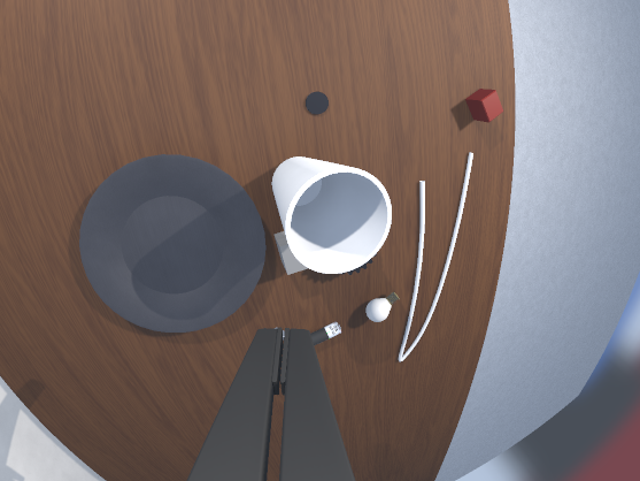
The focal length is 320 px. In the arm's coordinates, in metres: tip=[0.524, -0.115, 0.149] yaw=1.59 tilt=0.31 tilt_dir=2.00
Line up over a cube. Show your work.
Cube: pixel (484, 105)
Going straight down, the gripper lands at: (242, 201)
Gap right in the image ~ 0.231 m
Gap up in the image ~ 0.093 m
Image right, in the arm's axes = (cos(yaw), sin(yaw)) = (cos(1.59), sin(1.59)) = (-0.019, 1.000)
Image up, in the arm's axes = (-sin(yaw), cos(yaw)) = (-1.000, -0.019)
Move = gap right * image right + gap up * image up = 0.231 * (-0.019, 1.000) + 0.093 * (-1.000, -0.019) = (-0.097, 0.229) m
Goal = tip + move = (0.524, -0.115) + (-0.097, 0.229) = (0.427, 0.114) m
Length of the move = sqrt((-0.097)**2 + 0.229**2) = 0.249 m
Already lined up (within 0.02 m)? 0.249 >= 0.02, so no
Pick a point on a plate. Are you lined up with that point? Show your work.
Plate: pixel (172, 243)
Going straight down, the gripper lands at: (242, 201)
Gap right in the image ~ -0.065 m
Gap up in the image ~ -0.034 m
Image right, in the arm's axes = (cos(yaw), sin(yaw)) = (cos(1.59), sin(1.59)) = (-0.019, 1.000)
Image up, in the arm's axes = (-sin(yaw), cos(yaw)) = (-1.000, -0.019)
Move = gap right * image right + gap up * image up = -0.065 * (-0.019, 1.000) + (-0.034) * (-1.000, -0.019) = (0.035, -0.064) m
Goal = tip + move = (0.524, -0.115) + (0.035, -0.064) = (0.559, -0.179) m
Length of the move = sqrt(0.035**2 + (-0.064)**2) = 0.073 m
Lined up (within 0.02 m)? 0.073 >= 0.02, so no
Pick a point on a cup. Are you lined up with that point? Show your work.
Cup: pixel (331, 213)
Going straight down, the gripper lands at: (242, 201)
Gap right in the image ~ 0.068 m
Gap up in the image ~ -0.009 m
Image right, in the arm's axes = (cos(yaw), sin(yaw)) = (cos(1.59), sin(1.59)) = (-0.019, 1.000)
Image up, in the arm's axes = (-sin(yaw), cos(yaw)) = (-1.000, -0.019)
Move = gap right * image right + gap up * image up = 0.068 * (-0.019, 1.000) + (-0.009) * (-1.000, -0.019) = (0.008, 0.068) m
Goal = tip + move = (0.524, -0.115) + (0.008, 0.068) = (0.532, -0.047) m
Length of the move = sqrt(0.008**2 + 0.068**2) = 0.068 m
Lined up (within 0.02 m)? 0.068 >= 0.02, so no
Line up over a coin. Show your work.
Coin: pixel (316, 102)
Going straight down, the gripper lands at: (242, 201)
Gap right in the image ~ 0.066 m
Gap up in the image ~ 0.078 m
Image right, in the arm's axes = (cos(yaw), sin(yaw)) = (cos(1.59), sin(1.59)) = (-0.019, 1.000)
Image up, in the arm's axes = (-sin(yaw), cos(yaw)) = (-1.000, -0.019)
Move = gap right * image right + gap up * image up = 0.066 * (-0.019, 1.000) + 0.078 * (-1.000, -0.019) = (-0.079, 0.065) m
Goal = tip + move = (0.524, -0.115) + (-0.079, 0.065) = (0.445, -0.050) m
Length of the move = sqrt((-0.079)**2 + 0.065**2) = 0.102 m
Already lined up (within 0.02 m)? 0.102 >= 0.02, so no
